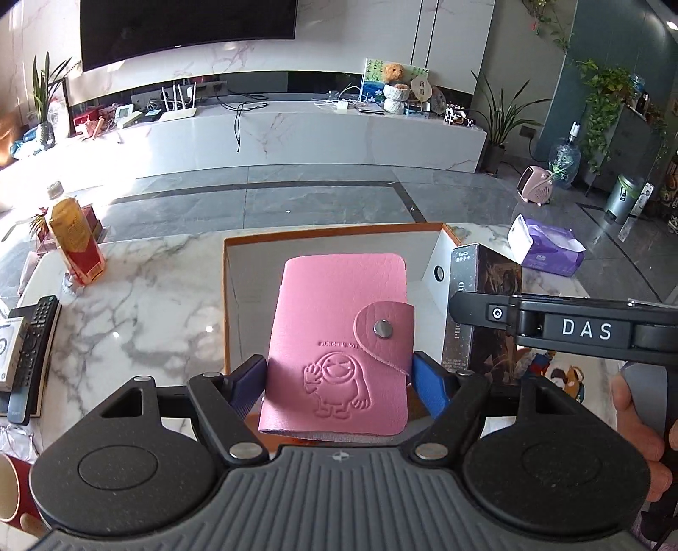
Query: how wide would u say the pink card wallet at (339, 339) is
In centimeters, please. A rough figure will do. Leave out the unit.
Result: 7
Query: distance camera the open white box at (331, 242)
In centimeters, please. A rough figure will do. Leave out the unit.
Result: 39
